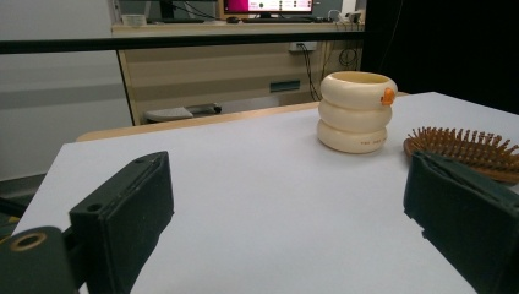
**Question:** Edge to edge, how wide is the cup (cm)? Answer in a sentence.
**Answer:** Width-wise, the cup comes in at 9.9 centimetres.

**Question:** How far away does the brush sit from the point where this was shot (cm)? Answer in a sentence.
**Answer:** The brush is at a depth of 34.6 centimetres.

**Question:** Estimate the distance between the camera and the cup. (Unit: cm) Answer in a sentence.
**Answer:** From the viewpoint of this photo, the cup is 35.1 centimetres away.

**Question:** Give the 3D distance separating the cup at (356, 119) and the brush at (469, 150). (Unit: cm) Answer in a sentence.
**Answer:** Taking depth into account, the cup and the brush are 15.2 centimetres apart.

